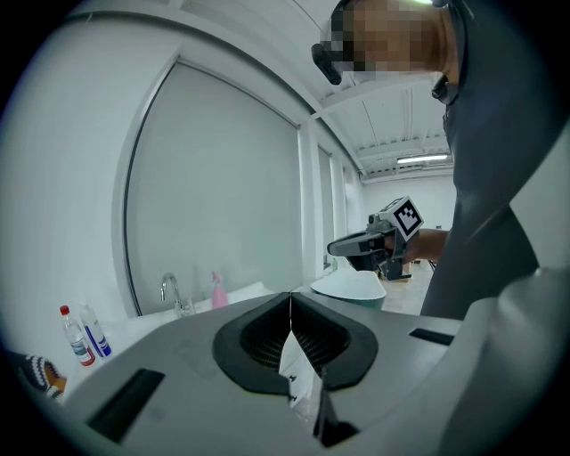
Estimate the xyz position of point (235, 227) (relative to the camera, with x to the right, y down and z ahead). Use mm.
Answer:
(-365, 2, 937)

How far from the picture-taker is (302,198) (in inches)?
59.76

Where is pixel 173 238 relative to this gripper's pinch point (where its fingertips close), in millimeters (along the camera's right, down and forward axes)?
(-642, 8, 516)

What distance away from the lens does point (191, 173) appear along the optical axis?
69.4 centimetres

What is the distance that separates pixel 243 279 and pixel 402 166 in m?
4.42

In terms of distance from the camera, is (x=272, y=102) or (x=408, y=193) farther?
(x=408, y=193)

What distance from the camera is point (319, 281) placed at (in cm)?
135.4

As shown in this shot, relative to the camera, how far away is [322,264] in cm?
155.6

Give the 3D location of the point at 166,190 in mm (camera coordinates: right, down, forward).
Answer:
(-666, -207, 587)

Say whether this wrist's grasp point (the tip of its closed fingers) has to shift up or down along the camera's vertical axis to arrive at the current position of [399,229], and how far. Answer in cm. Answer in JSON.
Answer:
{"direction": "up", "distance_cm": 5.0}

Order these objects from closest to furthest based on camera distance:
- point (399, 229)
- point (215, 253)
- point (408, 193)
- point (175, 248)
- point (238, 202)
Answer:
point (399, 229) → point (175, 248) → point (215, 253) → point (238, 202) → point (408, 193)

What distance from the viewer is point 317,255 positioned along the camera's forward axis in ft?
4.81

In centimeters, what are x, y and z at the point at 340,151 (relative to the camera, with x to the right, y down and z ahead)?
(100.7, -139.6, 219.6)

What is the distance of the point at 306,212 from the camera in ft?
4.89

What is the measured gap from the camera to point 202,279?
0.75 m

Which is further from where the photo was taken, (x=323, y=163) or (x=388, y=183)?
(x=388, y=183)

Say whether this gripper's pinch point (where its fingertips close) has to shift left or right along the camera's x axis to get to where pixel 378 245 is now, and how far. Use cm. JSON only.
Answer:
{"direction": "right", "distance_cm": 16.9}

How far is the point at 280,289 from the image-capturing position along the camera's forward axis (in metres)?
1.27

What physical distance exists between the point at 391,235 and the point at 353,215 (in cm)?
286.7

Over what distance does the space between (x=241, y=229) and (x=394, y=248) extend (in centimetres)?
93.4

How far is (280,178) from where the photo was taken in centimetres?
128.1

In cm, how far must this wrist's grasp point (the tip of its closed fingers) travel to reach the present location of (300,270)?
149.8

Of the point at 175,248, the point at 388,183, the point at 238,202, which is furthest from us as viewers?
the point at 388,183

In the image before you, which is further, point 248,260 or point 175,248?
point 248,260

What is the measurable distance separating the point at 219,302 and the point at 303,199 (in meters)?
1.28

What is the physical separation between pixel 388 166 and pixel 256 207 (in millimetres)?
3814

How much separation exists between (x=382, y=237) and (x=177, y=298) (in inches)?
29.46
